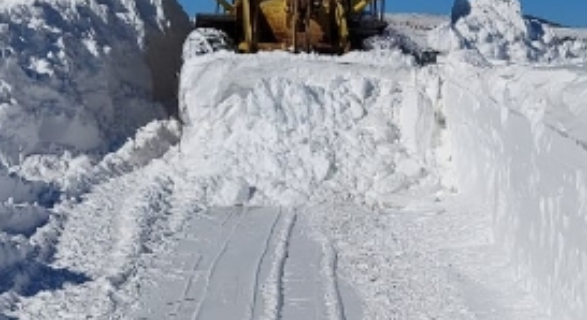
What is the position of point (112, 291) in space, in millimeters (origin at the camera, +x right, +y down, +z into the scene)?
(-1347, 983, 8407)

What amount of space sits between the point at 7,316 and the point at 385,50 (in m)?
9.44

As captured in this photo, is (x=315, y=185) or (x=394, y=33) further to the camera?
(x=394, y=33)

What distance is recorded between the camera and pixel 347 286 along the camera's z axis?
8.67 meters

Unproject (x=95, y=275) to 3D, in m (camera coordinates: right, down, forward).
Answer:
(-1.56, 0.92, 8.90)

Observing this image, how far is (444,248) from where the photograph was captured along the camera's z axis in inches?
398

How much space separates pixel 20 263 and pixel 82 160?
17.8 feet

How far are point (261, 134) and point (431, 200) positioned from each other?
2.53 meters

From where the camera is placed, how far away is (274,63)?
15.0m

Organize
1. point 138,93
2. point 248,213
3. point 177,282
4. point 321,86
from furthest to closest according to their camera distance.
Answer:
point 138,93, point 321,86, point 248,213, point 177,282

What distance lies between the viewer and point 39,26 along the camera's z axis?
1675cm

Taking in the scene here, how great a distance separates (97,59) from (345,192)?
5.87 metres

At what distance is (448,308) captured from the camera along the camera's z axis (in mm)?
7911

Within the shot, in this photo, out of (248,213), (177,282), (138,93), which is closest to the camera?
(177,282)

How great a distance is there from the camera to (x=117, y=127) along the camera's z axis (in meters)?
16.4

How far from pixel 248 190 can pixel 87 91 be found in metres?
4.53

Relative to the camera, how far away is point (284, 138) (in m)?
13.8

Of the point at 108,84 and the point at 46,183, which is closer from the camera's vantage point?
the point at 46,183

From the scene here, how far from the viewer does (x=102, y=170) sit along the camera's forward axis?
13.9m

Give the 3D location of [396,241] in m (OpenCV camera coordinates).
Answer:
(1.02, 0.80, 10.50)

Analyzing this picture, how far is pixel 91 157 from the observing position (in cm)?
1466

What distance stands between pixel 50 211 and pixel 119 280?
9.36 ft

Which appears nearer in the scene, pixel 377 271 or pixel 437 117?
pixel 377 271
